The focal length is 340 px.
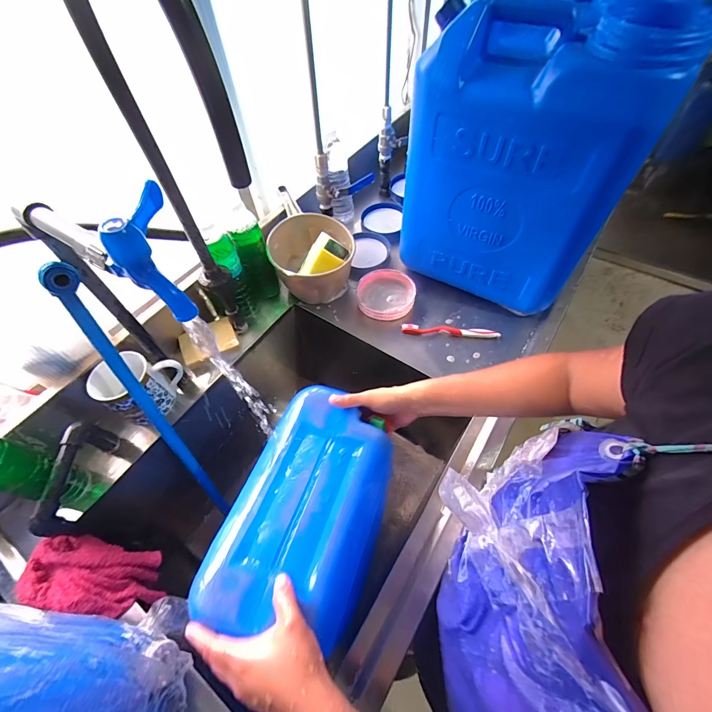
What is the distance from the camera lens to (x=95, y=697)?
27.5 cm

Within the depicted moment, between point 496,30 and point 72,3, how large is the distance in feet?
1.545

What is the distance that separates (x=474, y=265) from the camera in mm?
643

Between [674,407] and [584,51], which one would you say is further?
[584,51]

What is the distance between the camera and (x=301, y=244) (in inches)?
29.88

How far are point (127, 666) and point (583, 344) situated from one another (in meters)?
1.978

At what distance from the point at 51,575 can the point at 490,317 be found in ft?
2.663

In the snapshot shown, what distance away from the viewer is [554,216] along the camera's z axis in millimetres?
519

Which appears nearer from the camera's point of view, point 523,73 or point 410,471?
point 523,73

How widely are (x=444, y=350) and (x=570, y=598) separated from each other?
489 millimetres

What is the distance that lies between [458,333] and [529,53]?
1.460ft

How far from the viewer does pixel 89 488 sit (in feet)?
1.804

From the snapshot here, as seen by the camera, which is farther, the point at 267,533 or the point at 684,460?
the point at 267,533

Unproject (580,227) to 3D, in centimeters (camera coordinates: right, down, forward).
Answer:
(34.4, -19.7, 52.5)

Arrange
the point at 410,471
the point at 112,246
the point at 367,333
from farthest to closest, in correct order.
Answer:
the point at 410,471
the point at 367,333
the point at 112,246

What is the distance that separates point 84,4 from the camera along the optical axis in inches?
11.73

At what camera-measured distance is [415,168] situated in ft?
1.816

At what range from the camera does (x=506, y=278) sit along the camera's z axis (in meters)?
0.636

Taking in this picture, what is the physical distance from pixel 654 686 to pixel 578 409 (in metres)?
0.307

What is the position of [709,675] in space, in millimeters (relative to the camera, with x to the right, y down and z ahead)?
(160, 144, 155)

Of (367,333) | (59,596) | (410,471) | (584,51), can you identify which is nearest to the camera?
(584,51)

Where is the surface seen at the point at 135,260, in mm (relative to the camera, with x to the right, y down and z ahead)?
(-172, -74, 267)

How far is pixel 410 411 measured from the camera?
1.635 ft
